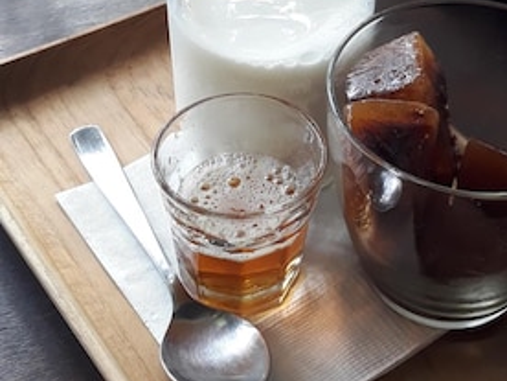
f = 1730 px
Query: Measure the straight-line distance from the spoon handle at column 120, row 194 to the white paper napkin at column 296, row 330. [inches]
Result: 3.1
